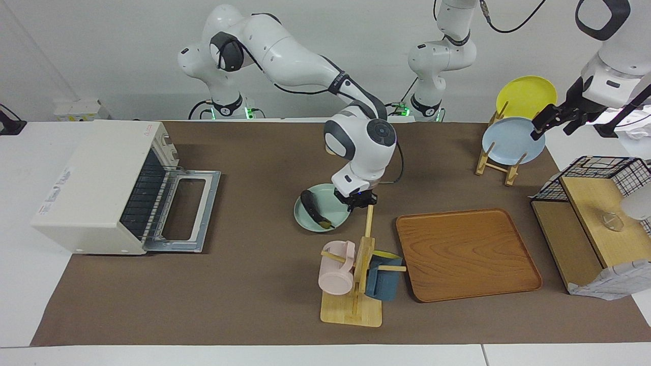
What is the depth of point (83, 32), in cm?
153.2
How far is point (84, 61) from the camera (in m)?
1.66
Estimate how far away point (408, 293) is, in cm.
86.3
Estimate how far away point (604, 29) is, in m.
0.55
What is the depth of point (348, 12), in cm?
150.1
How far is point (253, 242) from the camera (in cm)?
94.4
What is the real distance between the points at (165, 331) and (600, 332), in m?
1.13
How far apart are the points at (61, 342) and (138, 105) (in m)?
1.51
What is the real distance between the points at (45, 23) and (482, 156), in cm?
203.3
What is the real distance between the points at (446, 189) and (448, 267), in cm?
28.0
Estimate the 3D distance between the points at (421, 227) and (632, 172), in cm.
58.5
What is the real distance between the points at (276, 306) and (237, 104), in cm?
81.9
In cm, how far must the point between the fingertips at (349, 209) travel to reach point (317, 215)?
10.3
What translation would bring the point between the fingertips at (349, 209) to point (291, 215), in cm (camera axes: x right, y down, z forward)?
-18.3, 2.1, 3.3
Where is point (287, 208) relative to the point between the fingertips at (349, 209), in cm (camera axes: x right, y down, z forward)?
-19.9, -0.1, 4.9
